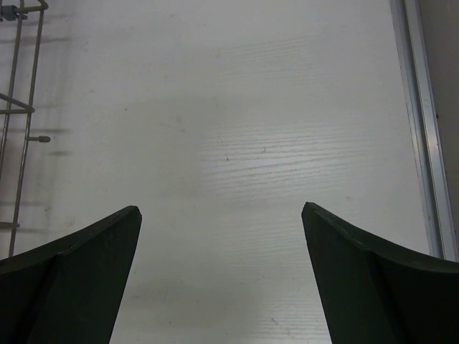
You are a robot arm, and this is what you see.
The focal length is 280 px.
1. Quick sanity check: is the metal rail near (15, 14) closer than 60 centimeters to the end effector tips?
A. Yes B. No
A.
